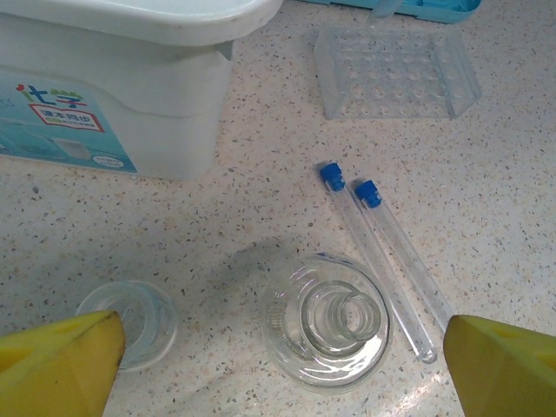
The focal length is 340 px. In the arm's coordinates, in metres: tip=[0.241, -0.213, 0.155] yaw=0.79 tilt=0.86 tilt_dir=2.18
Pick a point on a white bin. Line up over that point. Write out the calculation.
White bin: pixel (115, 84)
Spot straight below the gripper: (238, 336)
Offset right in the picture ~ -0.065 m
Offset up in the picture ~ 0.091 m
Picture right, in the arm's axes = (cos(yaw), sin(yaw)) = (cos(0.79), sin(0.79)) = (0.704, 0.710)
Picture up, in the arm's axes = (-sin(yaw), cos(yaw)) = (-0.710, 0.704)
Move = offset right * picture right + offset up * picture up = -0.065 * (0.704, 0.710) + 0.091 * (-0.710, 0.704) = (-0.110, 0.018) m
Target = tip + move = (0.241, -0.213) + (-0.110, 0.018) = (0.131, -0.195) m
Distance to move = sqrt((-0.110)**2 + 0.018**2) = 0.111 m
Already lined up (within 0.02 m)? 0.111 >= 0.02, so no
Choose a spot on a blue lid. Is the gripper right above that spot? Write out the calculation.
Blue lid: pixel (367, 191)
Spot straight below the gripper: (238, 336)
Offset right in the picture ~ 0.095 m
Offset up in the picture ~ 0.108 m
Picture right, in the arm's axes = (cos(yaw), sin(yaw)) = (cos(0.79), sin(0.79)) = (0.704, 0.710)
Picture up, in the arm's axes = (-sin(yaw), cos(yaw)) = (-0.710, 0.704)
Move = offset right * picture right + offset up * picture up = 0.095 * (0.704, 0.710) + 0.108 * (-0.710, 0.704) = (-0.010, 0.143) m
Target = tip + move = (0.241, -0.213) + (-0.010, 0.143) = (0.231, -0.070) m
Distance to move = sqrt((-0.010)**2 + 0.143**2) = 0.143 m
Lined up (within 0.02 m)? 0.143 >= 0.02, so no
